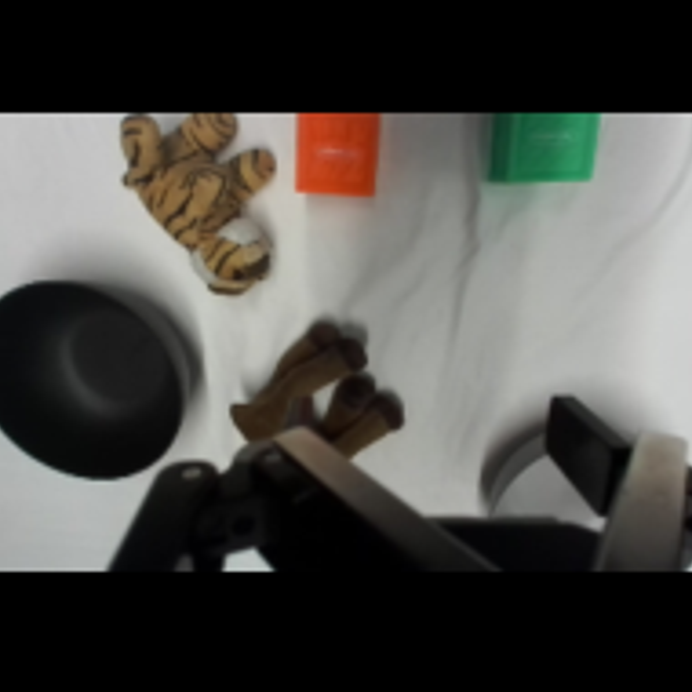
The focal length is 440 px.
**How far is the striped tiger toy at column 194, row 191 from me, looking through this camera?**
The estimated depth of the striped tiger toy at column 194, row 191 from the camera is 30.9 cm.

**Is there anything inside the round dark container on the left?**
No, it looks empty.

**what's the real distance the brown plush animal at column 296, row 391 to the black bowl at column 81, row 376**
distance from the brown plush animal at column 296, row 391 to the black bowl at column 81, row 376 is roughly 21.6 cm

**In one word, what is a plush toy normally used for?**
Play

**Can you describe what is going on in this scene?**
A gripper reaches in from the bottom over a white, slightly creased surface. Spread across the surface are a striped plush toy, a brown plush toy, a black bowl, an orange object, a green object and a partly hidden pale round item.

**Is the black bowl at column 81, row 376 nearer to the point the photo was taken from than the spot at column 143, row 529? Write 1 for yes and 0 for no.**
0

